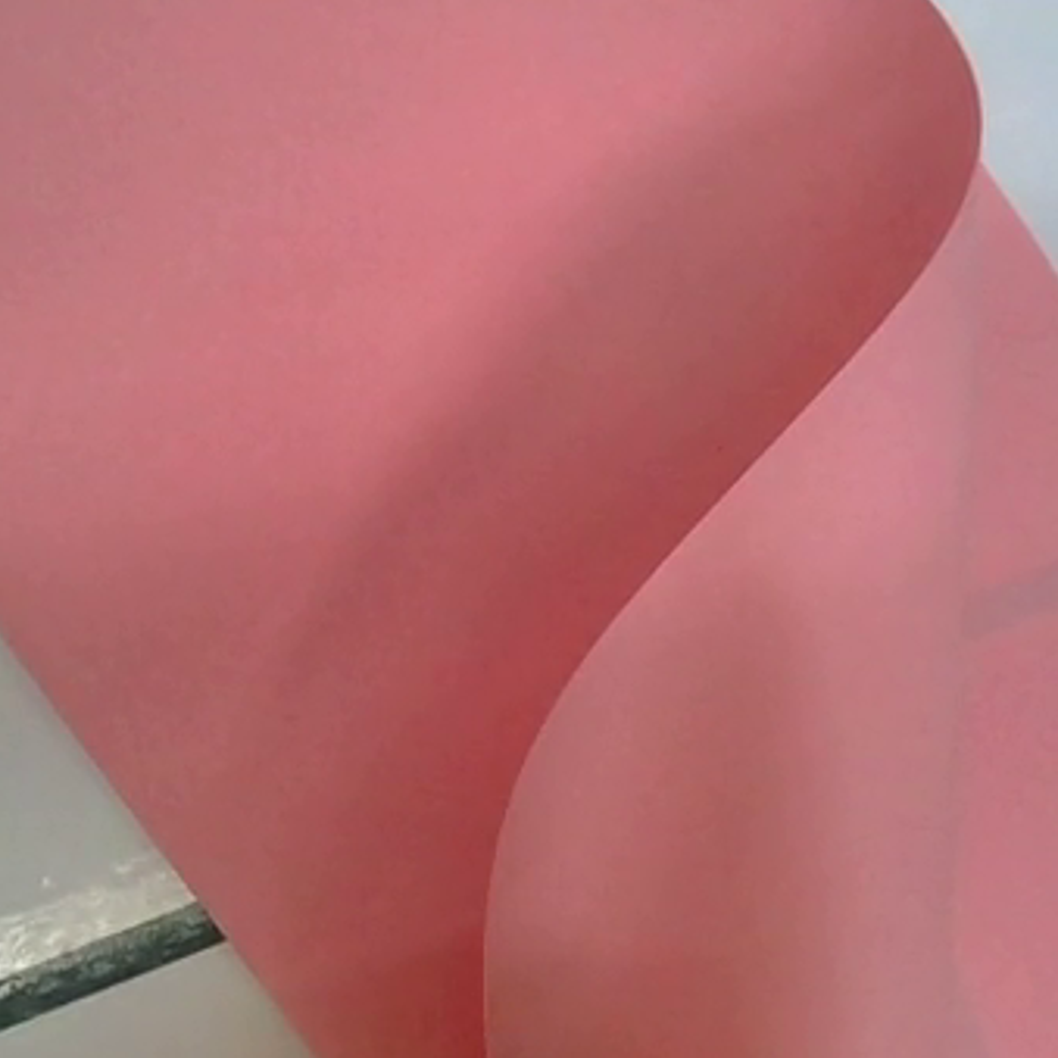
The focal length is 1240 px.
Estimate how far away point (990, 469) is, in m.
0.11
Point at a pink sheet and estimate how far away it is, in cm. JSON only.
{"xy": [507, 419], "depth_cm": 10.7}
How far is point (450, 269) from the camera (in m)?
0.11
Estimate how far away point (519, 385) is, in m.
0.11
